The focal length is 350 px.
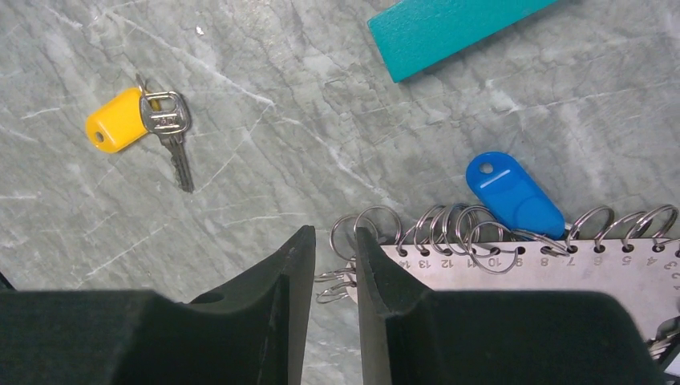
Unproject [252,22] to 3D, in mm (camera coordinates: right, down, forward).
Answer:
(-41, -73, 151)

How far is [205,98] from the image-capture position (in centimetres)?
16.9

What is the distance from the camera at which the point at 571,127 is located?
137 millimetres

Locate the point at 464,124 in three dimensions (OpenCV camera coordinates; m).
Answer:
(0.050, -0.028, 0.145)

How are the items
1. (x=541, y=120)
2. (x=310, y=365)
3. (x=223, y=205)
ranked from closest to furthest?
(x=541, y=120)
(x=223, y=205)
(x=310, y=365)

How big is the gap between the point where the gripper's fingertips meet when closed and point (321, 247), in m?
0.037

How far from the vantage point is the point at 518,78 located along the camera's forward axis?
0.135 meters

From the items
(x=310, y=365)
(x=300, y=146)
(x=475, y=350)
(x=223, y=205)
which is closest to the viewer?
(x=475, y=350)

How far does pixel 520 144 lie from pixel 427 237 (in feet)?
0.187

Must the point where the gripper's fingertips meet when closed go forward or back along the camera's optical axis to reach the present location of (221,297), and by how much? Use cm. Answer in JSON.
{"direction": "back", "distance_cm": 7.7}

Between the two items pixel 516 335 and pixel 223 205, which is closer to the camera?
pixel 516 335

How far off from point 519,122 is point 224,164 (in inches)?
5.49

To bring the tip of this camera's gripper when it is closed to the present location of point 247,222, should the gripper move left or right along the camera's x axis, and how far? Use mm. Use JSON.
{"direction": "left", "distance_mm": 48}

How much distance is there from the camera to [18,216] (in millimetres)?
232

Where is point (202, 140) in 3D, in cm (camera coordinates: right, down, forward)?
(-7.4, -2.6, 17.8)

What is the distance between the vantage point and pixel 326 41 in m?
0.147

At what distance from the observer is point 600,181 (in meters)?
0.141

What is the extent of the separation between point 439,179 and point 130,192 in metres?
0.174

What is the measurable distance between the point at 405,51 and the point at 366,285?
0.291 feet

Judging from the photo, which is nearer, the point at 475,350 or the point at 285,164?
the point at 475,350

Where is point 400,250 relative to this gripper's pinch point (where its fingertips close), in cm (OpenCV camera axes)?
(3.2, 1.0, 1.7)

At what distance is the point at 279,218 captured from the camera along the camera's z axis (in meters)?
0.184

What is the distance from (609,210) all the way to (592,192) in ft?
0.033

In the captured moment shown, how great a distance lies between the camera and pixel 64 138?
19.9cm

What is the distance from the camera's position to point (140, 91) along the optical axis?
173 millimetres

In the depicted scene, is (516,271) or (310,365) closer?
(516,271)

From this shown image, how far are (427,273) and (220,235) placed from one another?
11.6 cm
